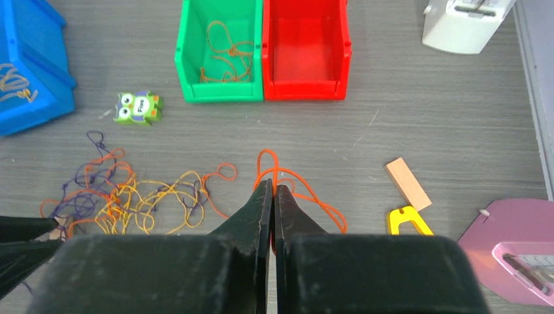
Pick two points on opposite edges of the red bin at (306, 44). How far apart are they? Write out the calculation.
Physical size ≈ 12.1 cm
Edges: (262, 50), (351, 50)
Size in the image = 351 - 262 = 89 px
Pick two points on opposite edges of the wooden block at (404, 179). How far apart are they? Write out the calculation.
Physical size ≈ 7.4 cm
Edges: (392, 161), (423, 208)
Size in the image = √((423 - 392)² + (208 - 161)²) = 56 px
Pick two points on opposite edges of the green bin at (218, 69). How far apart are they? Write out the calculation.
Physical size ≈ 11.9 cm
Edges: (176, 51), (260, 51)
Size in the image = 260 - 176 = 84 px
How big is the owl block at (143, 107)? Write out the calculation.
Physical size ≈ 7.1 cm
Edges: (115, 107), (161, 108)
Size in the image = √((161 - 115)² + (108 - 107)²) = 46 px
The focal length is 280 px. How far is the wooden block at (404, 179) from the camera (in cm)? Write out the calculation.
Depth = focal length × physical size / size in the image = 280 × 7.4 / 56 = 37.0 cm
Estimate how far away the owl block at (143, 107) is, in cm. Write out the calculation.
Depth = focal length × physical size / size in the image = 280 × 7.1 / 46 = 43.2 cm
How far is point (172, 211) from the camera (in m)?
0.414
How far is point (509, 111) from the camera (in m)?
0.427
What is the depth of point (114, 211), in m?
0.418
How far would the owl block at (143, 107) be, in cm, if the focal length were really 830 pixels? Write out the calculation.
Depth = focal length × physical size / size in the image = 830 × 7.1 / 46 = 128.1 cm
